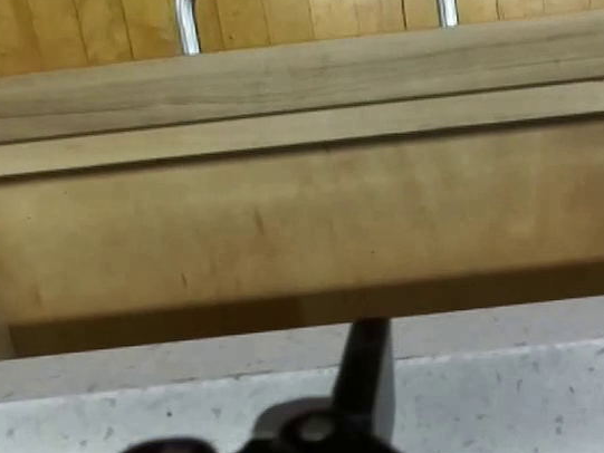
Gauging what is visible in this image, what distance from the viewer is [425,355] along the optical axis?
8.72 inches

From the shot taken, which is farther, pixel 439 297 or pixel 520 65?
pixel 439 297

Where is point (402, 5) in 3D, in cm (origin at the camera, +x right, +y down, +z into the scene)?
(12.4, -27.0, 100.4)

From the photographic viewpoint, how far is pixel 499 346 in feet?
0.716

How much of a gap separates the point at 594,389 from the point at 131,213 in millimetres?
249

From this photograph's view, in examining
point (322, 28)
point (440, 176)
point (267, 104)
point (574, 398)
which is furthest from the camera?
point (322, 28)

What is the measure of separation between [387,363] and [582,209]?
0.243 meters

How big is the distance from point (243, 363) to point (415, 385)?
4.9 centimetres

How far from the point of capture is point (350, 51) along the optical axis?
0.855 feet

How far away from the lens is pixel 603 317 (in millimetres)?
223

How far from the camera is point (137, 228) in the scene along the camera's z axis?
15.80 inches

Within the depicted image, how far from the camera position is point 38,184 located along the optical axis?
1.329 feet

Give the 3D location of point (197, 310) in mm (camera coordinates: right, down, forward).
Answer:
(-48, 40, 404)

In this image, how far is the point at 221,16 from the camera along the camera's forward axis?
1.058m

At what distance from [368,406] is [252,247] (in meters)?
0.270

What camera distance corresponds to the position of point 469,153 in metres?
0.363

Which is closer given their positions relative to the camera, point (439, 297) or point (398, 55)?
point (398, 55)

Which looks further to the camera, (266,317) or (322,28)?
(322,28)

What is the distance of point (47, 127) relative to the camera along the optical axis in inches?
11.40

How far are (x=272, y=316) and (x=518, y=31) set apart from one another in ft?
0.646

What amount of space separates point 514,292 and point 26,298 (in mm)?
230

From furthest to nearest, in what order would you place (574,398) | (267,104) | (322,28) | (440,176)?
(322,28)
(440,176)
(267,104)
(574,398)

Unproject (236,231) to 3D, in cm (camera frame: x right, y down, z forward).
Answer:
(-2.9, 0.3, 39.2)
